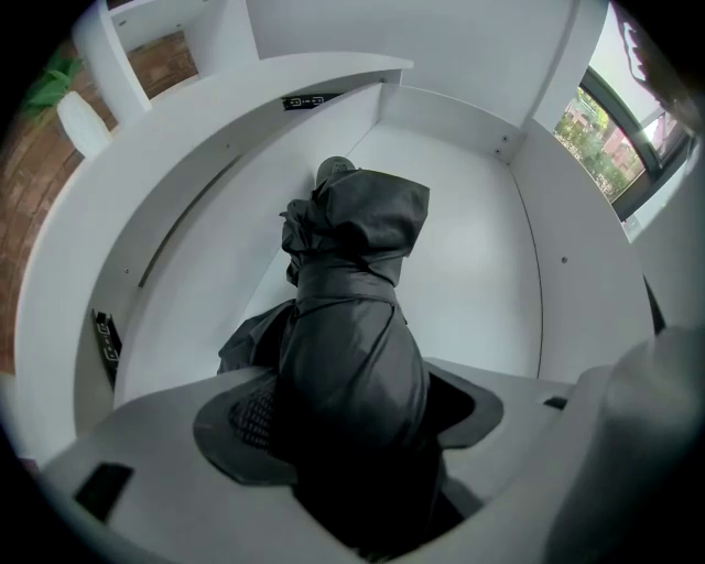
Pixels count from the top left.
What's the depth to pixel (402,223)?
around 101 mm

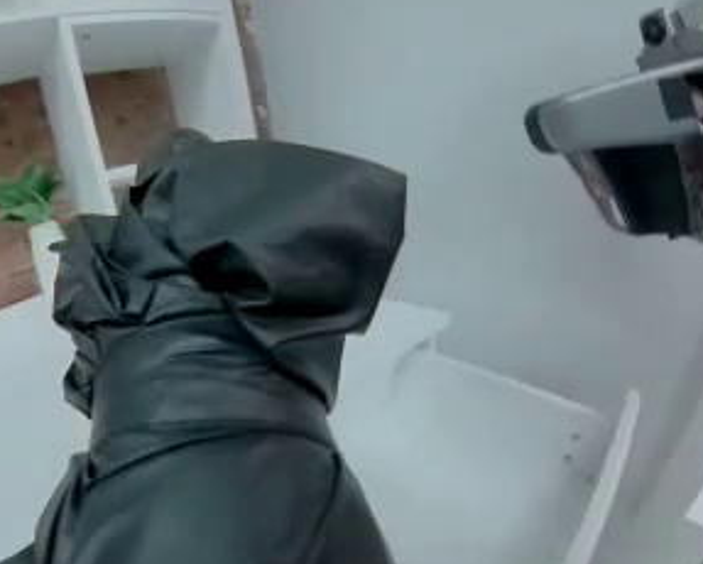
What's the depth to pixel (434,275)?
around 972 mm

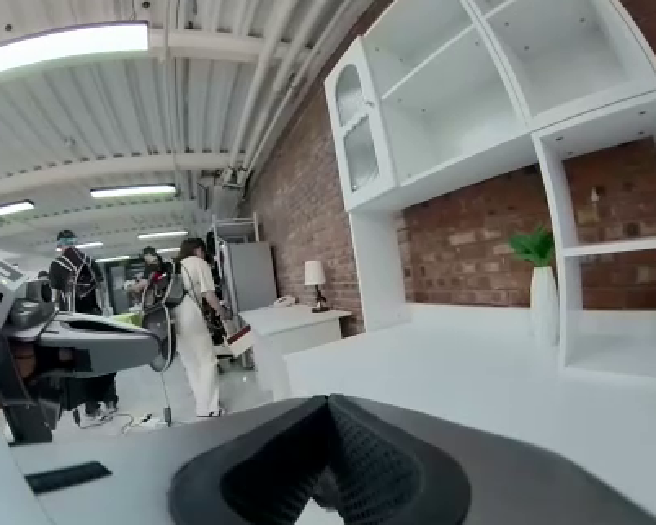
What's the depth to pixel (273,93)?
around 1833 mm

